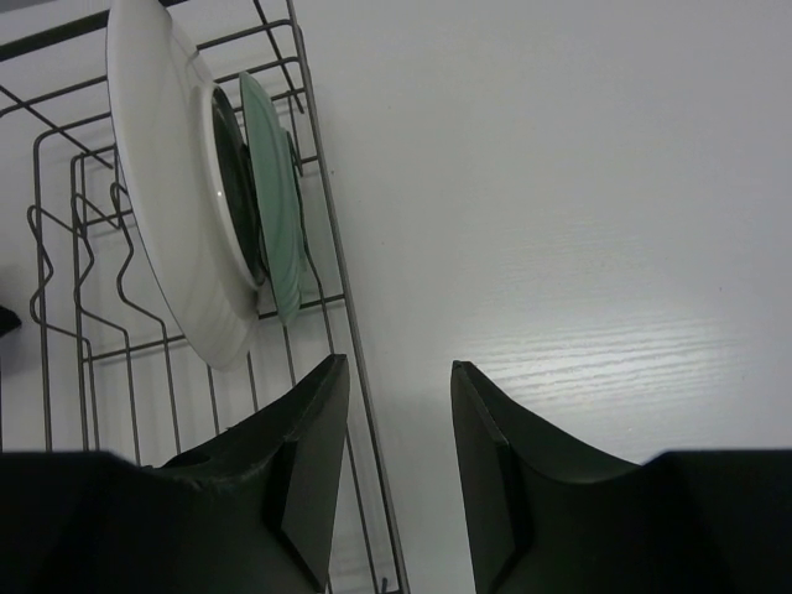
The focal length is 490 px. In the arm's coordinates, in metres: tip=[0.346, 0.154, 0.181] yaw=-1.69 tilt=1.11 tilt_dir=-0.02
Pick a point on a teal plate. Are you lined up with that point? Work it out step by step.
Teal plate: at (267, 141)
Going straight down, the gripper lands at: (454, 402)
Gap right in the picture ≈ -0.078 m
Gap up in the picture ≈ 0.126 m
Picture right, in the arm's axes = (cos(yaw), sin(yaw)) = (cos(-1.69), sin(-1.69)) = (-0.119, -0.993)
Picture up, in the arm's axes = (-sin(yaw), cos(yaw)) = (0.993, -0.119)
Move = gap right × picture right + gap up × picture up = -0.078 × (-0.119, -0.993) + 0.126 × (0.993, -0.119) = (0.134, 0.062) m
Goal = tip + move = (0.346, 0.154) + (0.134, 0.062) = (0.480, 0.216) m
Distance to move = √(0.134² + 0.062²) = 0.148 m
Lined up (within 0.02 m)? 0.148 ≥ 0.02, so no
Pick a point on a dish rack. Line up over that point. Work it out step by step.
Dish rack: at (125, 390)
Going straight down, the gripper lands at: (454, 402)
Gap right in the picture ≈ -0.249 m
Gap up in the picture ≈ 0.011 m
Picture right, in the arm's axes = (cos(yaw), sin(yaw)) = (cos(-1.69), sin(-1.69)) = (-0.119, -0.993)
Picture up, in the arm's axes = (-sin(yaw), cos(yaw)) = (0.993, -0.119)
Move = gap right × picture right + gap up × picture up = -0.249 × (-0.119, -0.993) + 0.011 × (0.993, -0.119) = (0.041, 0.246) m
Goal = tip + move = (0.346, 0.154) + (0.041, 0.246) = (0.387, 0.400) m
Distance to move = √(0.041² + 0.246²) = 0.249 m
Lined up before moving (within 0.02 m)? 0.249 ≥ 0.02, so no
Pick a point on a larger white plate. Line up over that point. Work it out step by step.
Larger white plate: at (157, 74)
Going straight down, the gripper lands at: (454, 402)
Gap right in the picture ≈ -0.105 m
Gap up in the picture ≈ 0.130 m
Picture right, in the arm's axes = (cos(yaw), sin(yaw)) = (cos(-1.69), sin(-1.69)) = (-0.119, -0.993)
Picture up, in the arm's axes = (-sin(yaw), cos(yaw)) = (0.993, -0.119)
Move = gap right × picture right + gap up × picture up = -0.105 × (-0.119, -0.993) + 0.130 × (0.993, -0.119) = (0.142, 0.089) m
Goal = tip + move = (0.346, 0.154) + (0.142, 0.089) = (0.488, 0.243) m
Distance to move = √(0.142² + 0.089²) = 0.168 m
Lined up before moving (within 0.02 m)? 0.168 ≥ 0.02, so no
